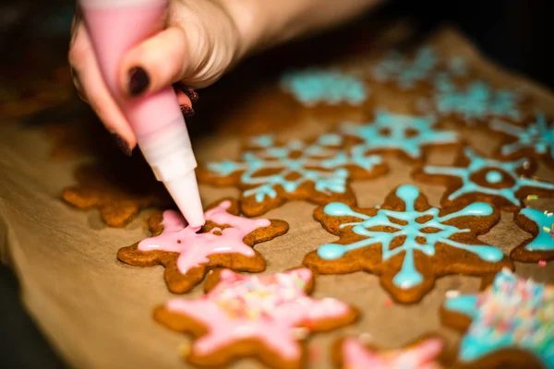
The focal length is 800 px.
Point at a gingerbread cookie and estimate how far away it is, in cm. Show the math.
Location: (407, 242)
Edge pixels: (309, 253), (511, 262)
Apparent size = √((511 - 309)² + (262 - 253)²) = 202 px
Physical size ≈ 8.0 cm
Distance from the camera = focal length × physical size / apparent size = 800 × 8.0 / 202 = 31.7 cm
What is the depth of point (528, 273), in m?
0.304
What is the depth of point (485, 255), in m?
0.309
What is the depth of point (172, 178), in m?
0.306
